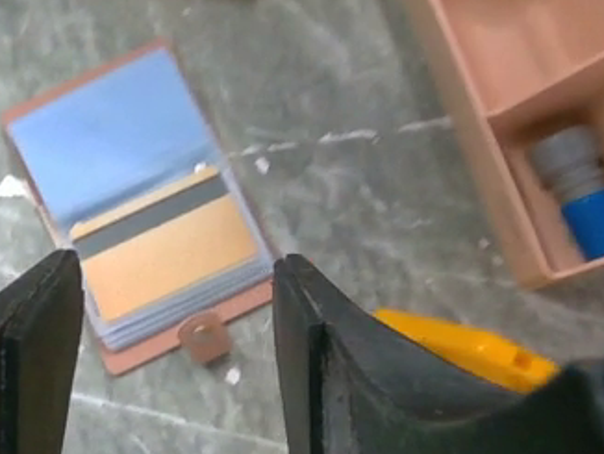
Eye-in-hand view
Operator: Estimate how far from the lens point (373, 280) is. Answer in mm. Roughly is fine.
Robot: 385
Operator: Estimate how far from the lens point (252, 403) is. Answer in mm. Roughly is fine.
Robot: 368
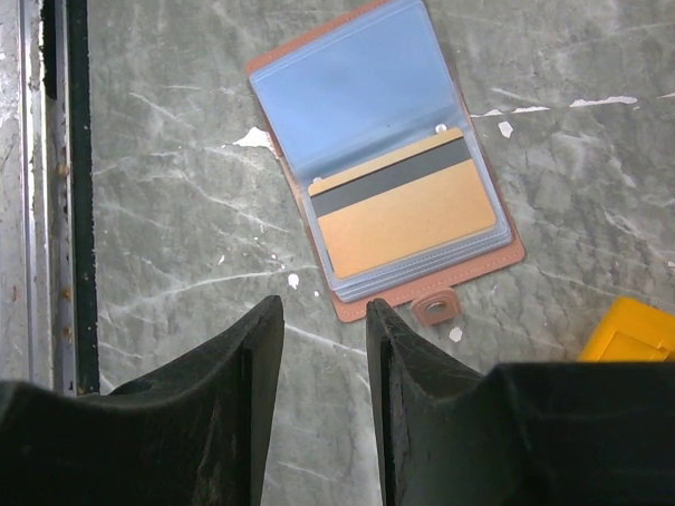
Operator: Estimate how far from the lens point (344, 18) is. Answer in mm. Roughly is fine.
Robot: 249
Operator: Estimate how far from the lens point (422, 152) is. Answer in mm. Roughly is fine.
Robot: 225
